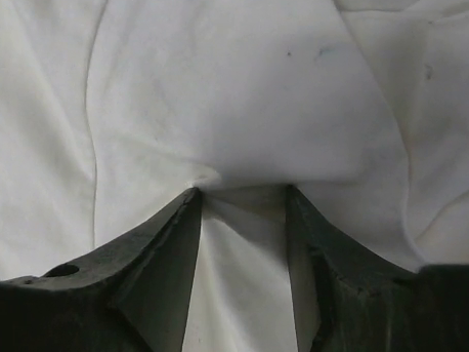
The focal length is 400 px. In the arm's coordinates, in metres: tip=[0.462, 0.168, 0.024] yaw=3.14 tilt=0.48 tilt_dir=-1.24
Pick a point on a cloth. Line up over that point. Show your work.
Cloth: pixel (123, 55)
Going straight down, the gripper lands at: (241, 196)
Gap right in the image ≈ -0.042 m
Gap up in the image ≈ 0.049 m
Image right, in the arm's axes = (cos(yaw), sin(yaw)) = (cos(3.14), sin(3.14)) = (-1.000, 0.002)
Image up, in the arm's axes = (-sin(yaw), cos(yaw)) = (-0.002, -1.000)
Move = gap right · image right + gap up · image up = -0.042 · (-1.000, 0.002) + 0.049 · (-0.002, -1.000) = (0.042, -0.049) m
Target = tip + move = (0.462, 0.168) + (0.042, -0.049) = (0.504, 0.119) m
Distance to move = √(0.042² + (-0.049)²) = 0.065 m
Lined up before the move (within 0.02 m)? 0.065 ≥ 0.02, so no
